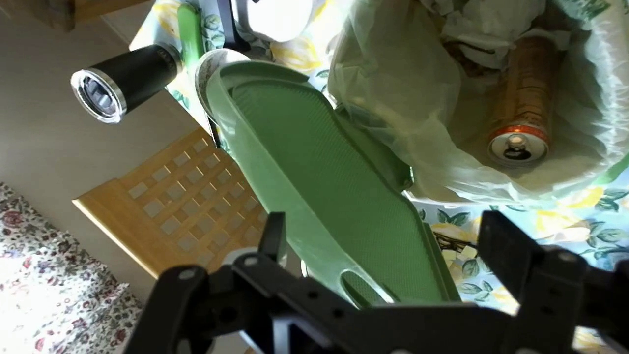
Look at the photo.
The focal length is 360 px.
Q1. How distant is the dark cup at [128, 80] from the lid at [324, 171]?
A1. My estimate is 18.9in.

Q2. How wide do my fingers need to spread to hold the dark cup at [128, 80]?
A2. Close to 3.7in.

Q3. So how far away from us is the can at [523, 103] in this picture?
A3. 14.2in from the camera.

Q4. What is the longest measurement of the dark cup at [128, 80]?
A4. Maybe 6.9in.

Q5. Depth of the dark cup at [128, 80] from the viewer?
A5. 23.6in or so.

